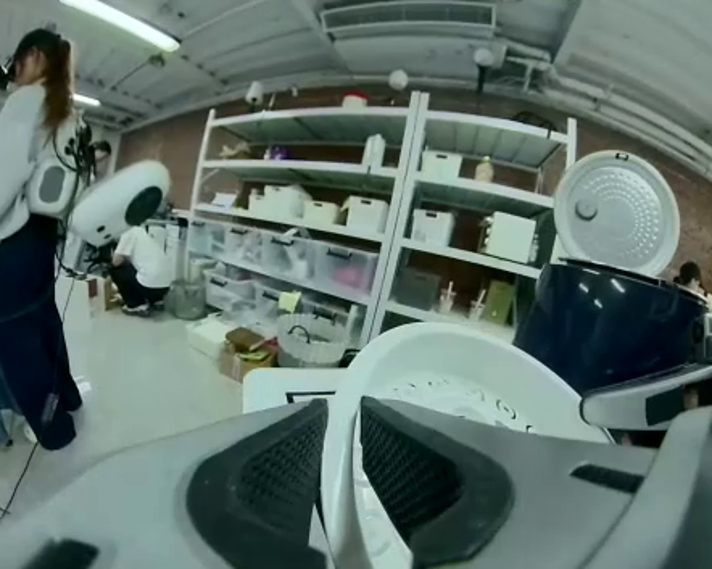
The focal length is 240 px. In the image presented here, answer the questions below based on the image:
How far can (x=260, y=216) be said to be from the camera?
1.764m

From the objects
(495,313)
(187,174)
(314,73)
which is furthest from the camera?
(187,174)

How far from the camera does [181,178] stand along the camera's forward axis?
9.309 feet

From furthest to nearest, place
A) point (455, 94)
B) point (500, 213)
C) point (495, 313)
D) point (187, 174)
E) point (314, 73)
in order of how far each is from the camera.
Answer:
point (187, 174) → point (314, 73) → point (455, 94) → point (495, 313) → point (500, 213)

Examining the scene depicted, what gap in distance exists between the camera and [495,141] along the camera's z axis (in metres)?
1.398

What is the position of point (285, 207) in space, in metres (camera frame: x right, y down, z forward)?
(-0.512, -0.572, 1.697)

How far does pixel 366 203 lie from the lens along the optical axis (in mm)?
1542

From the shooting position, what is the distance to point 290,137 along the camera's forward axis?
2083mm

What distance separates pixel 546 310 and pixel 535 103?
2.459 metres

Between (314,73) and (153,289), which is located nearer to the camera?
(153,289)

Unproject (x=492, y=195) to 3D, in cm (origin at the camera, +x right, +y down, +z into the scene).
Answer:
(82.2, -52.6, 132.3)

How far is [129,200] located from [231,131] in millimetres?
1938

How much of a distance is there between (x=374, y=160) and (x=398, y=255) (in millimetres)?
665

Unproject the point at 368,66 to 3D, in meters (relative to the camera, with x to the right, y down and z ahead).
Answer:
(0.136, -1.920, 1.718)

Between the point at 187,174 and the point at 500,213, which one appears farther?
the point at 187,174

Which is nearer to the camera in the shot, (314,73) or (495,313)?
(495,313)

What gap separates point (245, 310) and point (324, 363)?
0.971 meters

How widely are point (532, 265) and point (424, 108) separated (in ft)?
3.943

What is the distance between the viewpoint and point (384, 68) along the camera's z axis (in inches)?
67.47

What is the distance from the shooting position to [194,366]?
1316 millimetres

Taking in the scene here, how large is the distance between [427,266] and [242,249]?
1522 mm

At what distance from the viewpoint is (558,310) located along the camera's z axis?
0.241 m

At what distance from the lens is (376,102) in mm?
1955
